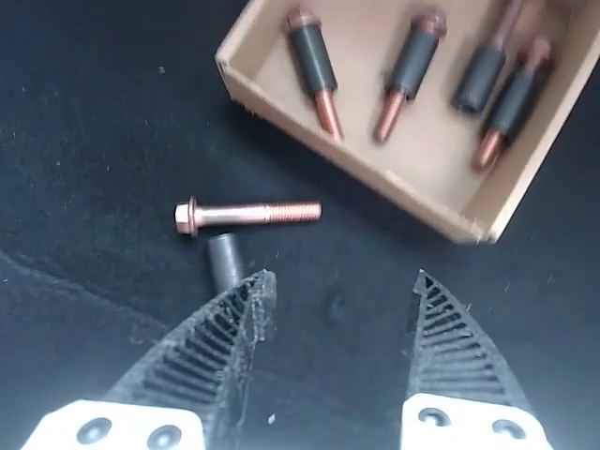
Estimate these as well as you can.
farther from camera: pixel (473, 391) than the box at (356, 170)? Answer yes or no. no
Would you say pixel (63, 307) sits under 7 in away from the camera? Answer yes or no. no
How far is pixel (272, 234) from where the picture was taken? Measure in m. 0.258 m
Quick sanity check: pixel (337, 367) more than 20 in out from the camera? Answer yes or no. no
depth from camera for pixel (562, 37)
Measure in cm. 26.1 cm
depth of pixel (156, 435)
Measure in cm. 7.4 cm
